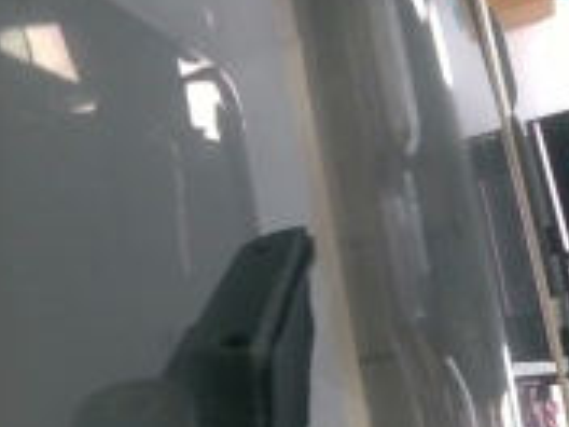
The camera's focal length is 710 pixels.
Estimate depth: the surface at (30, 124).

approx. 19 cm

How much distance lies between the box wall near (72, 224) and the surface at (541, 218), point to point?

approx. 163 cm

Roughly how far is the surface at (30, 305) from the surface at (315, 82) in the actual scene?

approx. 10 cm

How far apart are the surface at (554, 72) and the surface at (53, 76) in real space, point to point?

approx. 388 cm

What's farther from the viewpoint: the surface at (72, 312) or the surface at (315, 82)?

the surface at (72, 312)

